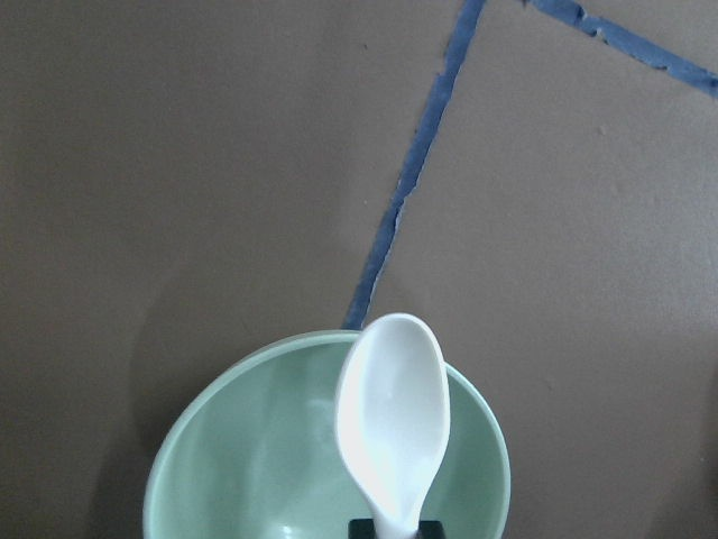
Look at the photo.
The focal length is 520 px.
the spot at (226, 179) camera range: 22.1 cm
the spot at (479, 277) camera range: 24.8 cm
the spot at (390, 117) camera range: 22.9 cm
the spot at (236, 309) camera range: 23.0 cm
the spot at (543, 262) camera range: 25.2 cm
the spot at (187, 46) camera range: 21.0 cm
